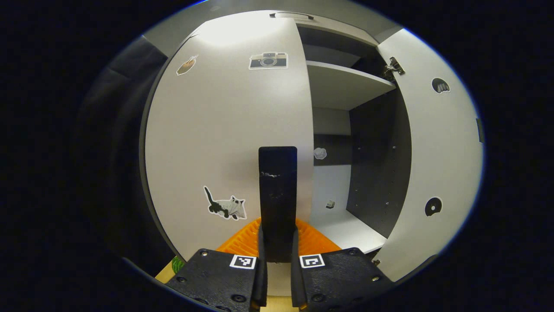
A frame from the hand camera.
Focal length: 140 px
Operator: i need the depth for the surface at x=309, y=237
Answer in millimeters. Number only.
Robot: 94
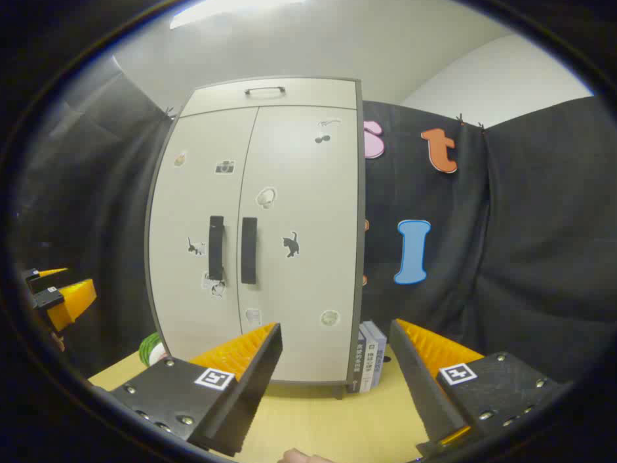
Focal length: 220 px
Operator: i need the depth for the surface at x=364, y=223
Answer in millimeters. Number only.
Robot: 448
